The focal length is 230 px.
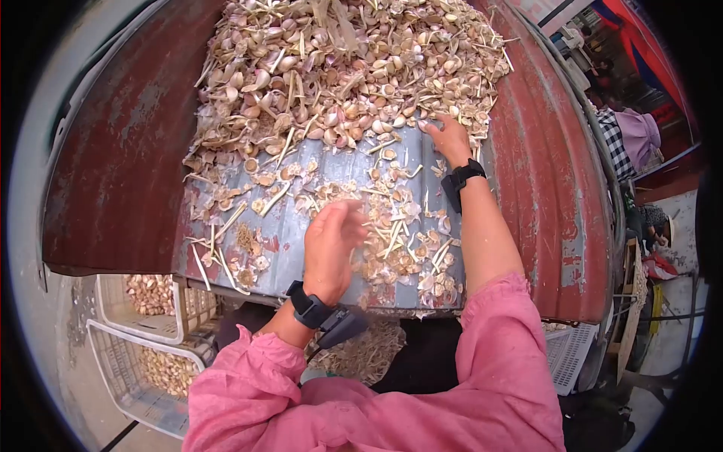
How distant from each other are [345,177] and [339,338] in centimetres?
25.7

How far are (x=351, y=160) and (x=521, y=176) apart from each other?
31.8 centimetres

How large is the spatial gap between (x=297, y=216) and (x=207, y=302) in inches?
19.46

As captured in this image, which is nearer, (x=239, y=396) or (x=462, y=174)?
(x=239, y=396)

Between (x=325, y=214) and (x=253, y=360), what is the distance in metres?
0.202

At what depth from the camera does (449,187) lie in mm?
389

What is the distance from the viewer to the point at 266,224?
346 mm

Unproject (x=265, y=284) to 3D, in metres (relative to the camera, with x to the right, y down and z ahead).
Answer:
(-0.146, 0.089, 0.323)

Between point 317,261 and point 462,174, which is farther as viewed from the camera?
point 462,174

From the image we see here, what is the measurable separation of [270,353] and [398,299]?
21.7 cm

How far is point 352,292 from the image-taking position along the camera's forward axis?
0.342 m

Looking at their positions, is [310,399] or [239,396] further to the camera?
[310,399]

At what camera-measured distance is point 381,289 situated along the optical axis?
0.359 meters

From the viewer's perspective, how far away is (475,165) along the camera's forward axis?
319 mm

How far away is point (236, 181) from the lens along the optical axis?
0.349 meters

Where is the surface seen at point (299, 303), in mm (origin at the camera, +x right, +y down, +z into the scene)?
(-69, 87, 241)

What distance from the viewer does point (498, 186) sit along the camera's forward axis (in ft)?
1.342

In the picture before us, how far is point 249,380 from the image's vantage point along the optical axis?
19.6cm

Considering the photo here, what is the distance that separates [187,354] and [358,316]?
466 mm

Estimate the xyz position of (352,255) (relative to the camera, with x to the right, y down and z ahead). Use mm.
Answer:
(-14, 47, 360)

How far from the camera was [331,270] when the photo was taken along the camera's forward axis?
0.250 metres
